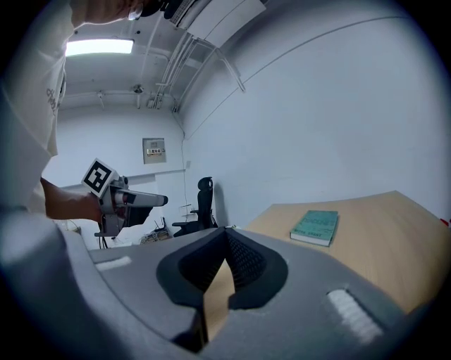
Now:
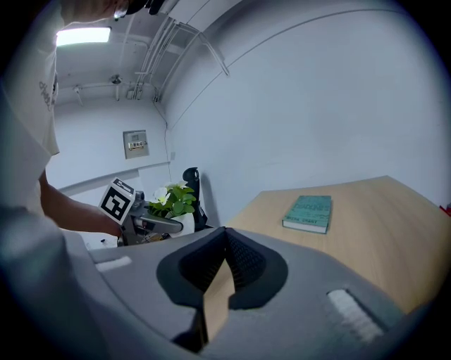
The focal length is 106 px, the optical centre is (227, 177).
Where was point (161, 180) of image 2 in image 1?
[176, 186]
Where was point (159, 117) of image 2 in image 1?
[177, 127]
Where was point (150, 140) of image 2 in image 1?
[168, 148]
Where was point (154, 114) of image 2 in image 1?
[173, 123]
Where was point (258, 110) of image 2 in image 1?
[271, 126]
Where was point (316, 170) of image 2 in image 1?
[326, 185]
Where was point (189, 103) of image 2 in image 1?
[207, 115]
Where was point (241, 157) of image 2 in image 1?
[254, 170]
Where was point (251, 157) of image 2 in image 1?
[264, 170]
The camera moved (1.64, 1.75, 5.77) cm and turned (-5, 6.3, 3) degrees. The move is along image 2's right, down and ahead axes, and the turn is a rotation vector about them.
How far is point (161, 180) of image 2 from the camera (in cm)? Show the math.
Match in image 1: (176, 186)
Lens distortion: too large to triangulate
Depth by eye ≈ 188.7 cm
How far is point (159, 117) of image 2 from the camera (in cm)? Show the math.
Match in image 1: (177, 127)
Lens distortion: too large to triangulate
Depth by eye ≈ 187.1 cm
